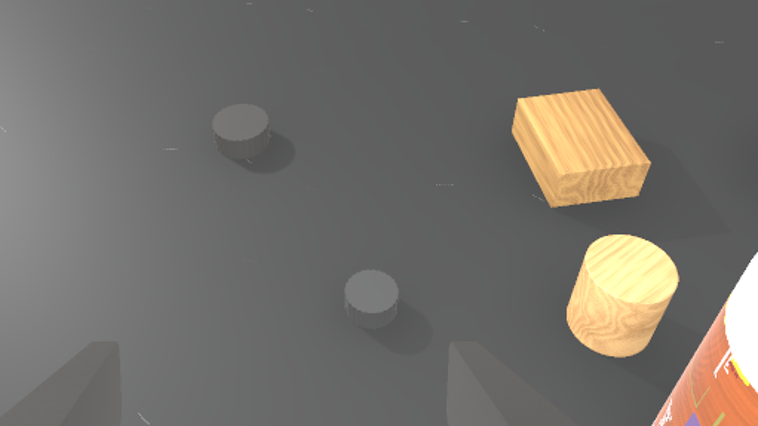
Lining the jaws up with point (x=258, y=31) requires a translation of two centimetres left and six centimetres up.
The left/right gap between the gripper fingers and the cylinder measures thirteen centimetres right.
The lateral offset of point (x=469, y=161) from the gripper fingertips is ten centimetres right.
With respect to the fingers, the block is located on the right.
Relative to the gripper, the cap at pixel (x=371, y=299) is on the right.
